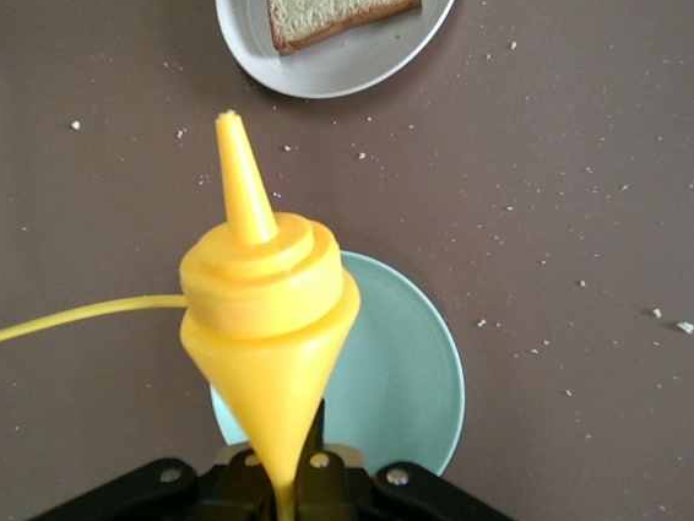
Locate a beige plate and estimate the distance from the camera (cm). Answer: (341,61), 36.7 cm
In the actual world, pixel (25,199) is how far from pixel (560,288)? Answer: They're about 51.1 cm apart.
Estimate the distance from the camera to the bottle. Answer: Around 10.0 cm.
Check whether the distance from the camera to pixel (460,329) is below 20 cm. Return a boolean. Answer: False
